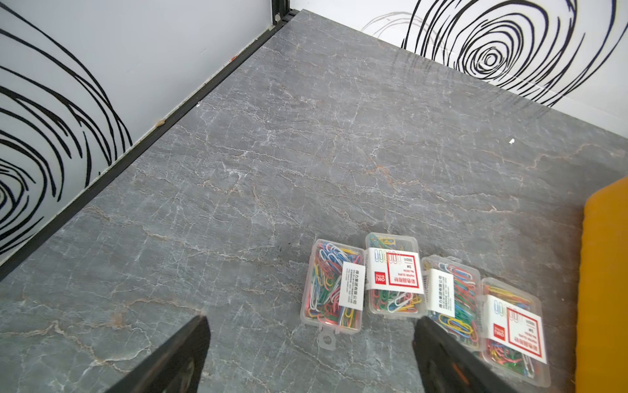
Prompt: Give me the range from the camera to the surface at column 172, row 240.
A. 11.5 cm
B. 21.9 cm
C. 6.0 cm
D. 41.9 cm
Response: B

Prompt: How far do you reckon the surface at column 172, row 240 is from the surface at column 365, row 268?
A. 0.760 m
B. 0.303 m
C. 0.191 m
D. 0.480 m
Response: C

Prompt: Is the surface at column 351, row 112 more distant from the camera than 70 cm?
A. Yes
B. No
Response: B

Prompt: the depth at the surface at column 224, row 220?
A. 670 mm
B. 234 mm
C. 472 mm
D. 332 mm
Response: B

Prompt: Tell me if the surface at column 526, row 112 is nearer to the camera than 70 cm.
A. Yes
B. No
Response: A

